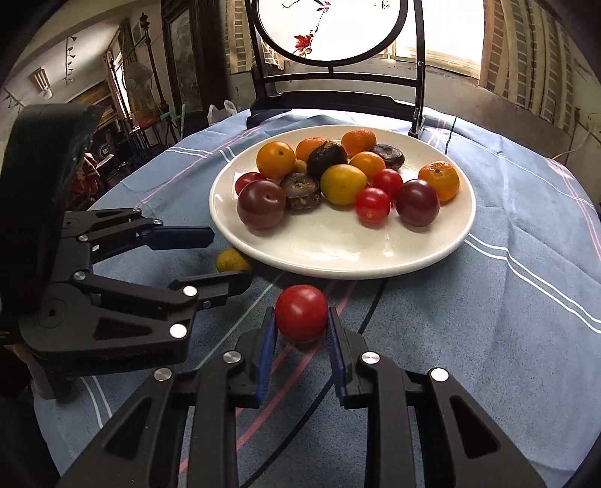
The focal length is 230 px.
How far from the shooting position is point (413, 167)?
0.779 feet

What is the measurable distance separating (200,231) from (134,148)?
13.104 ft

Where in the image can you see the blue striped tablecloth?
(506, 300)

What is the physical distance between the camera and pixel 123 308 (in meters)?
0.083

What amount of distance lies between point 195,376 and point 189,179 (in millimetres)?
282

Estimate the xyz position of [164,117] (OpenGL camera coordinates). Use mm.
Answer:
(-1046, 1054, -1301)

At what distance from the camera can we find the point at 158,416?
0.044 m

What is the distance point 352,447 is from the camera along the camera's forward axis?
88mm

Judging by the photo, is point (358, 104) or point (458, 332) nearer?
point (458, 332)

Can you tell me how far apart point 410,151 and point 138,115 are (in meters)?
3.162

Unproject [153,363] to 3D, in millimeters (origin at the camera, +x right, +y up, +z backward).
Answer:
(-62, -45, -74)

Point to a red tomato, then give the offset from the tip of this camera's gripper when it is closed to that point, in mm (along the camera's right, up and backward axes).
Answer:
[301,312], offset (-1, 9, 18)

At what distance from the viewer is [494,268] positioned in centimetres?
14.4

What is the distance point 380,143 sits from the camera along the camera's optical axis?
24.5cm

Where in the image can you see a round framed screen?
(331, 29)

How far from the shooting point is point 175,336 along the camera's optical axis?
0.258ft

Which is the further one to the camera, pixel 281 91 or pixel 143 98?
pixel 143 98

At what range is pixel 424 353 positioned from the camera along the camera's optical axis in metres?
0.114

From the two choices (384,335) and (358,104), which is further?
(358,104)

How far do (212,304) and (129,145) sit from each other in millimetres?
4249
